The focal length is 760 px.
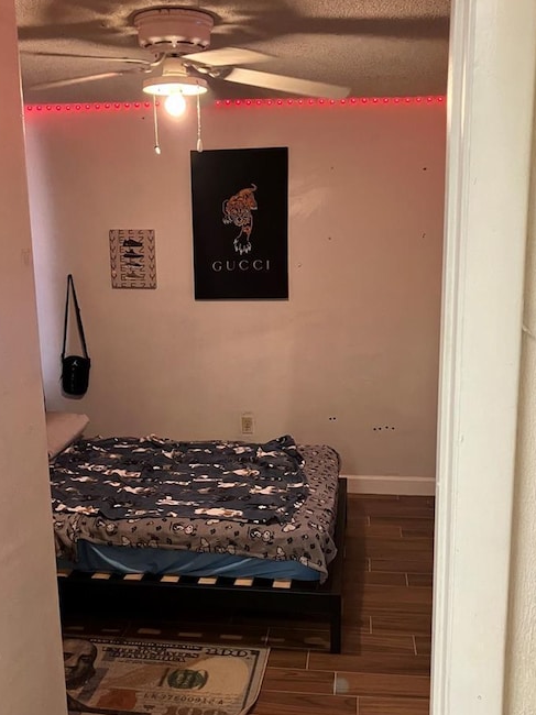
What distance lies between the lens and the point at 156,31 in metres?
2.93

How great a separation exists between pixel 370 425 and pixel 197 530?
2.05 m

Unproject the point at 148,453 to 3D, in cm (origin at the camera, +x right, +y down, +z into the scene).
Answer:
(-70, 56, 441)

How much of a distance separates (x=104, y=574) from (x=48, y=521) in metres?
1.65

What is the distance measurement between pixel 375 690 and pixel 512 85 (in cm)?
258

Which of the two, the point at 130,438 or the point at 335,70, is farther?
the point at 130,438

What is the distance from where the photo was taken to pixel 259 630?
3.36 meters

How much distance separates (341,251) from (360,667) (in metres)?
2.68

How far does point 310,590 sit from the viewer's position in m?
3.14

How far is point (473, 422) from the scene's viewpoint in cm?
91

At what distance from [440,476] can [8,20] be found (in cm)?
130

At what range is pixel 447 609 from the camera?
3.14 ft

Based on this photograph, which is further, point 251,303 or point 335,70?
point 251,303

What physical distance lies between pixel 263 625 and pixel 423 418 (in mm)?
2051

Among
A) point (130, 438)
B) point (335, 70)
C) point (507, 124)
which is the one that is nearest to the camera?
point (507, 124)

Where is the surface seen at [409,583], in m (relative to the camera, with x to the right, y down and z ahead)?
(0.71, 1.13, 3.77)

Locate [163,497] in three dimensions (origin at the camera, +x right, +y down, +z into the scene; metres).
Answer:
(-0.51, 0.68, 3.66)

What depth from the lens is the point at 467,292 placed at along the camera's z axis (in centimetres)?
90

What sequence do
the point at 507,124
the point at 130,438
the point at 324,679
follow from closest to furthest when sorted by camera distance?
the point at 507,124 < the point at 324,679 < the point at 130,438

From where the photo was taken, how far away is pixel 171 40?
2965mm

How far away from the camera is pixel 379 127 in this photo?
4799mm

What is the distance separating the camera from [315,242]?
4913 millimetres

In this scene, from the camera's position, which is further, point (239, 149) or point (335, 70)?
point (239, 149)
